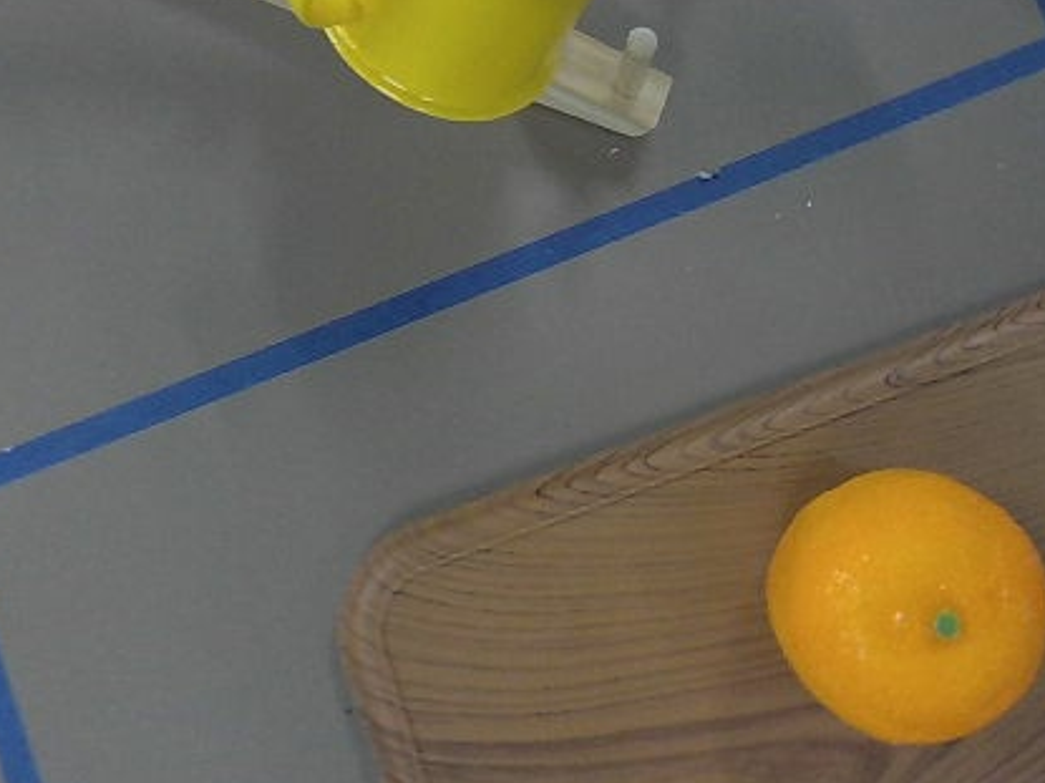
width of the orange in scene ... 0.073 m
range to the orange ... 0.305 m
